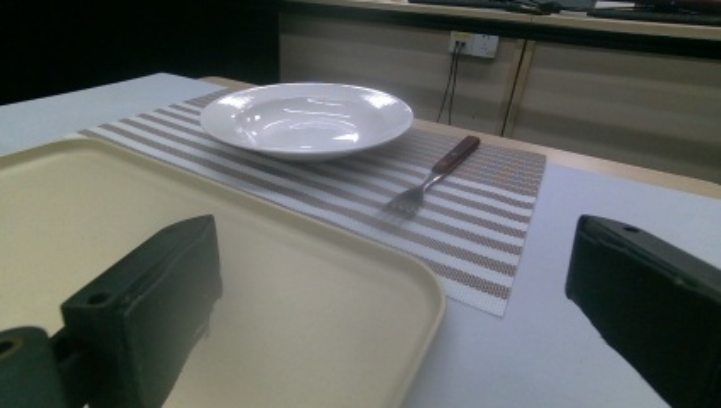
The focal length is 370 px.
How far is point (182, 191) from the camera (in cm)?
29.3
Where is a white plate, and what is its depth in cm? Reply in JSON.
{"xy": [289, 121], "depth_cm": 42.3}
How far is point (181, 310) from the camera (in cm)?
7.2
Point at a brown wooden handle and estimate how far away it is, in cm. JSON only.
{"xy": [470, 143], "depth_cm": 38.7}
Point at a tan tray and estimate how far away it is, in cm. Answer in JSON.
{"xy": [332, 306], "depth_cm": 19.9}
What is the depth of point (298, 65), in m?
1.655
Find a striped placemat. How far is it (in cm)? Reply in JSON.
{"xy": [465, 233], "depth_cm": 26.6}
